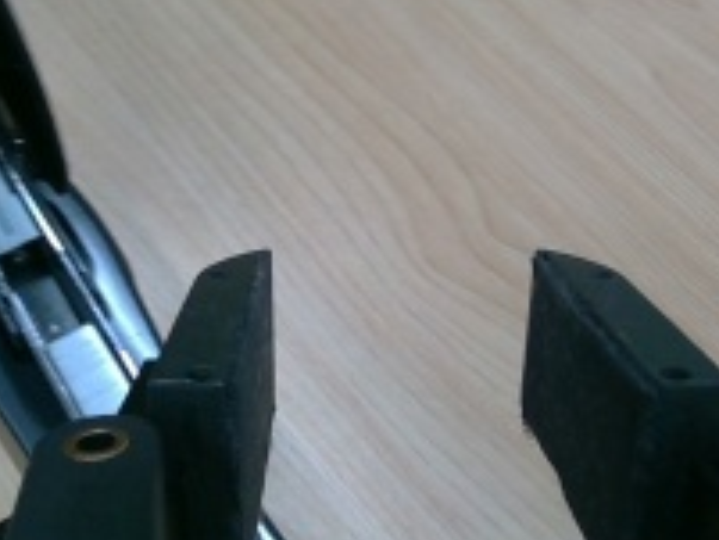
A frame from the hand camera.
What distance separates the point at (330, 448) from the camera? approximately 20.8 centimetres
